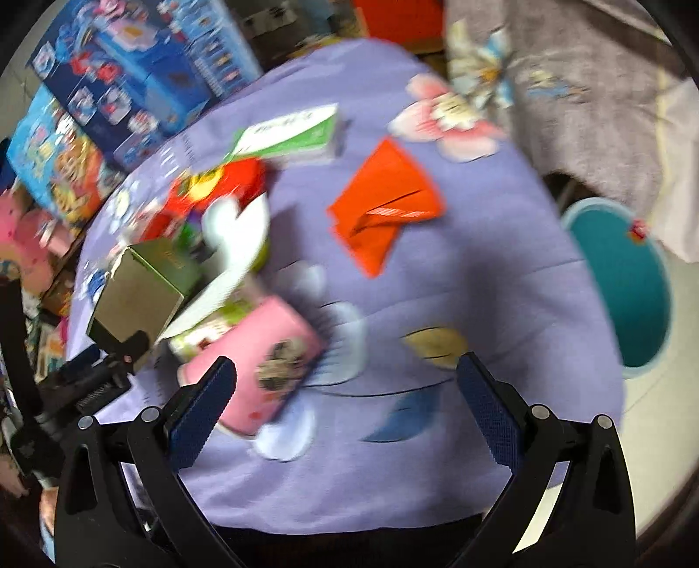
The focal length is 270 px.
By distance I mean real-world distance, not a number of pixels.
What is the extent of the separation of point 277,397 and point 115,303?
0.513 feet

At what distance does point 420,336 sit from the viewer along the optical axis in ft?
0.58

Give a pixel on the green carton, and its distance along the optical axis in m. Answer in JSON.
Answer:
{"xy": [140, 292], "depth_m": 0.168}

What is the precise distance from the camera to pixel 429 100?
25.2cm

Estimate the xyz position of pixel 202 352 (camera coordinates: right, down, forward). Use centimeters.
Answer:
(-9.8, 4.9, 16.0)

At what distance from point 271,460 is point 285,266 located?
0.17 meters

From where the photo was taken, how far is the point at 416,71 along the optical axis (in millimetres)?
279

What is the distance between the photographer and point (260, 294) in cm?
20.3

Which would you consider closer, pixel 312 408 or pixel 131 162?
pixel 312 408

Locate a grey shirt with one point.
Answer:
[590,100]

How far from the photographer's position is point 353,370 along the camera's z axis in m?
0.18

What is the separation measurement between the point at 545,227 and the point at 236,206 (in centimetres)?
28.2

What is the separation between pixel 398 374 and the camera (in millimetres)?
173

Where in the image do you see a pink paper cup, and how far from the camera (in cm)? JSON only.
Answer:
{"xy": [262, 362], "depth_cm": 15.5}

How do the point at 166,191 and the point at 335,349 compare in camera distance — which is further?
the point at 166,191

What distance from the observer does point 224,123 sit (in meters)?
0.40

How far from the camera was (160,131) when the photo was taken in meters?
0.40

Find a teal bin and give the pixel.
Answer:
(624, 284)

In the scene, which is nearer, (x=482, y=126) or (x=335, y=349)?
(x=335, y=349)

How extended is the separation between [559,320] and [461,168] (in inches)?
6.38

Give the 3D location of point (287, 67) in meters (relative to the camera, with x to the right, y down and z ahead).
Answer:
(-0.107, -0.387, 0.365)
